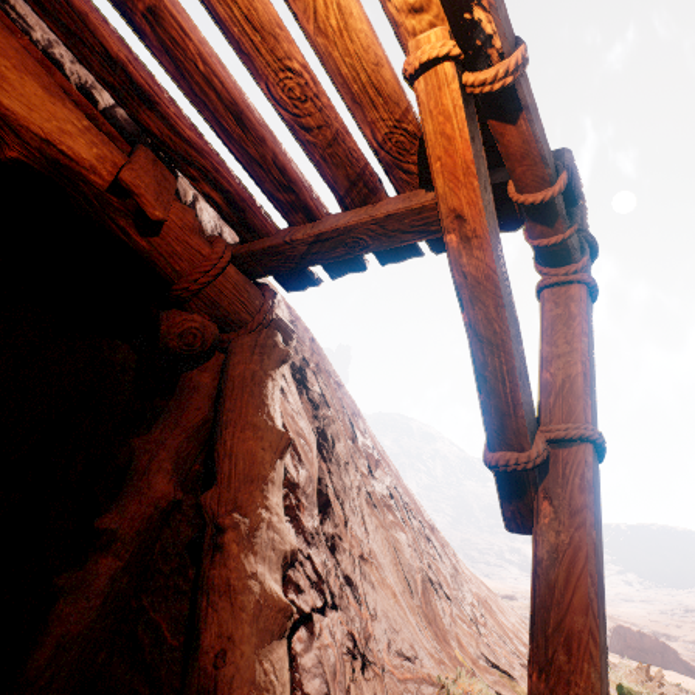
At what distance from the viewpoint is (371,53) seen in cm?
227

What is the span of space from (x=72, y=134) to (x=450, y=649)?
514 cm

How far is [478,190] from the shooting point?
1946 mm

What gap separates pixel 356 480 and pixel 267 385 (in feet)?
7.91

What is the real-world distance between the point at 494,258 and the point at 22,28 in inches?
116

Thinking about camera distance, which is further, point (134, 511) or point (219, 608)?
point (134, 511)

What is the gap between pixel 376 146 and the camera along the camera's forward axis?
8.86 feet

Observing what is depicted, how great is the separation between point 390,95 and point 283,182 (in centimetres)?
95

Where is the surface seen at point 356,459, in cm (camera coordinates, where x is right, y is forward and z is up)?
(13, 596, -129)

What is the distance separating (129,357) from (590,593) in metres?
3.81

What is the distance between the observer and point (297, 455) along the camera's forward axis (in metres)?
3.69

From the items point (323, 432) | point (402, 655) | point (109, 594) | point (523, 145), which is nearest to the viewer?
point (523, 145)

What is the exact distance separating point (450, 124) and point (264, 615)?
7.60 feet

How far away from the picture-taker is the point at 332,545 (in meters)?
4.16

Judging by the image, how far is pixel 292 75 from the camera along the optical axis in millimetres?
2479

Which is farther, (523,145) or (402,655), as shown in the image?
(402,655)

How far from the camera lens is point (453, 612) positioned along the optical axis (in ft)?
18.0

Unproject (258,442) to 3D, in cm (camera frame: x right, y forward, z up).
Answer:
(-51, 304, -55)

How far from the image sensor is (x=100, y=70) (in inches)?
109

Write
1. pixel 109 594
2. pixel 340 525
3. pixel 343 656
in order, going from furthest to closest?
pixel 340 525, pixel 343 656, pixel 109 594

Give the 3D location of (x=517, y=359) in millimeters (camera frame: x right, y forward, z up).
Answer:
(736, 2093, -44)

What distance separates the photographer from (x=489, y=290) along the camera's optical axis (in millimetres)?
2008

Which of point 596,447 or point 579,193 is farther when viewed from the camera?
point 579,193
